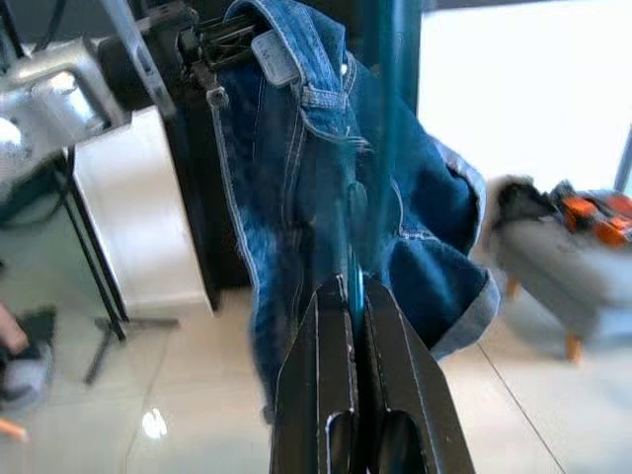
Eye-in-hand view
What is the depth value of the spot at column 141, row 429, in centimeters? The spot at column 141, row 429 sits about 108.9 cm away.
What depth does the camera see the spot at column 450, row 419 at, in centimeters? The depth is 6.4 cm.
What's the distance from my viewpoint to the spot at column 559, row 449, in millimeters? Roughly 1003 mm.
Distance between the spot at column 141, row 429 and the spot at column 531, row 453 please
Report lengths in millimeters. I'd say 1027 mm.
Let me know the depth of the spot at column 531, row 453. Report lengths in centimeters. It's about 100.2 cm away.
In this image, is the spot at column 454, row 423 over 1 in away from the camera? Yes
